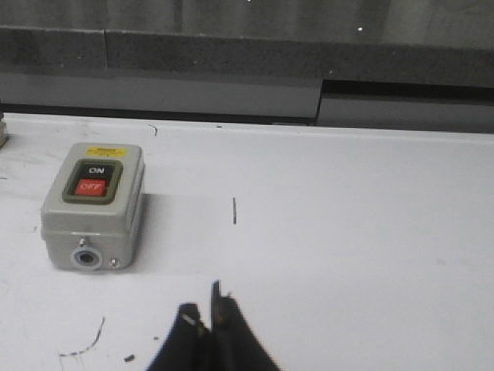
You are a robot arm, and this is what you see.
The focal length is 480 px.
What would you say the width of the grey switch box at (92, 203) is, in cm? 6.8 cm
camera to the grey switch box at (92, 203) distance pls
Answer in cm. 30.7 cm
